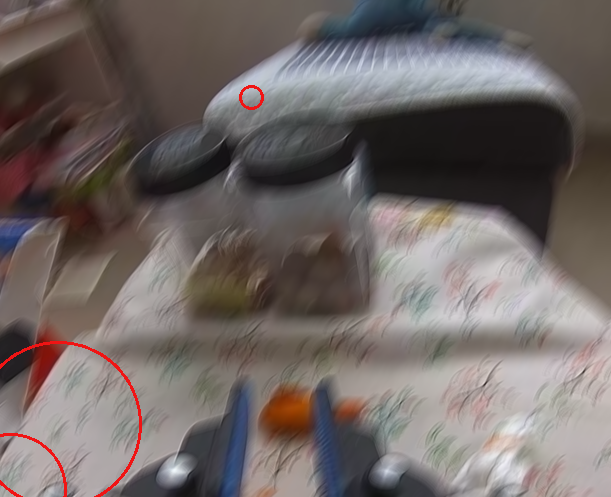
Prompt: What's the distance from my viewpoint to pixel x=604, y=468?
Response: 0.19 m

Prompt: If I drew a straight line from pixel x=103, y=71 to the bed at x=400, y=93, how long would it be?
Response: 1.02 m

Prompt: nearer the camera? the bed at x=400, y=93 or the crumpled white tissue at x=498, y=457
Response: the crumpled white tissue

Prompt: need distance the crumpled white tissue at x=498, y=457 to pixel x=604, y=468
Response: 0.10 m

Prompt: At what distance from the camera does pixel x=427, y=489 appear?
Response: 0.07 m

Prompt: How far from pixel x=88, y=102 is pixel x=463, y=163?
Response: 1.18 m

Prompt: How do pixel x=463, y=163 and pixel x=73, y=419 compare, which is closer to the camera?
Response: pixel x=73, y=419

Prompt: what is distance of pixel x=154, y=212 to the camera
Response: 0.30 m

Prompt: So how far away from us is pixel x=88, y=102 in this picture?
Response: 1.15 m

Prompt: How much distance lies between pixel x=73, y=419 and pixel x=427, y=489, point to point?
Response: 0.36 m

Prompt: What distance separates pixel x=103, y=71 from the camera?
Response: 1.07 m

